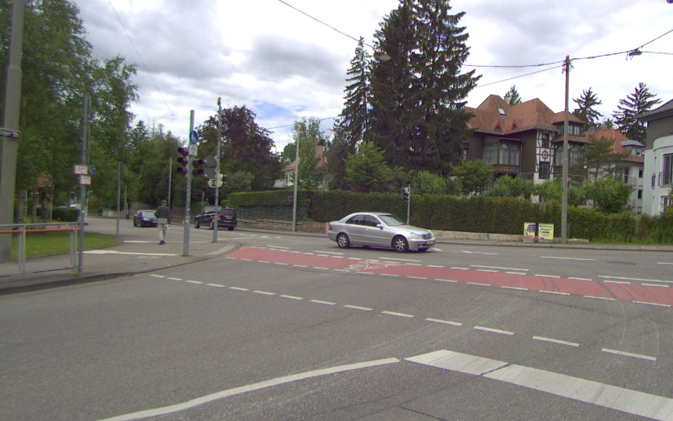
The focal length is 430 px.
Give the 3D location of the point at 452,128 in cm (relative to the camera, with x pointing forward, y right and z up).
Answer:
(4358, 1183, 801)

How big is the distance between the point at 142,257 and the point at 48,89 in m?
11.5

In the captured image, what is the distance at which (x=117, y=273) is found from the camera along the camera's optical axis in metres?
10.0

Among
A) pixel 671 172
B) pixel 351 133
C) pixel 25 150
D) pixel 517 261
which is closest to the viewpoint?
pixel 517 261

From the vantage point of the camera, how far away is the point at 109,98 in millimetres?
21301

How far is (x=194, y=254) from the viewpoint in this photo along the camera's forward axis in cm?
1305

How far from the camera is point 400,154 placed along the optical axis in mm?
40841

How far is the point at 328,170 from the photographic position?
6994cm

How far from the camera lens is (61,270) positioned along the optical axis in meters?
9.51

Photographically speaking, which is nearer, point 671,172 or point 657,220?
point 657,220

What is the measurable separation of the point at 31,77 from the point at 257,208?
23.0 m

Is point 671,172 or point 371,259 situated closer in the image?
point 371,259

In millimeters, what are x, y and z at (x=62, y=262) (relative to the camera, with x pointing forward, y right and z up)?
(11035, -6639, -1200)

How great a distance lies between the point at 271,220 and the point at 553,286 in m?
31.3

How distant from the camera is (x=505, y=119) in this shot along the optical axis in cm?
5551

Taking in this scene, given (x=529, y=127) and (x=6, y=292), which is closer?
(x=6, y=292)

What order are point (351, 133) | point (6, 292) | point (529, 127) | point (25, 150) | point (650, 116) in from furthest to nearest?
point (351, 133) > point (529, 127) > point (650, 116) > point (25, 150) > point (6, 292)

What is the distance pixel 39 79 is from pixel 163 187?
145ft

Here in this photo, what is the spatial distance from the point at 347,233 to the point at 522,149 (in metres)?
41.1

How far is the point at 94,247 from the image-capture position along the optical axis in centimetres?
1404

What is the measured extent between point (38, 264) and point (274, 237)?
11.5m

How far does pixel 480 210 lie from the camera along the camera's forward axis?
26.9m

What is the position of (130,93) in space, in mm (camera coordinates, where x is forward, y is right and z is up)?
(22608, -10357, 5657)
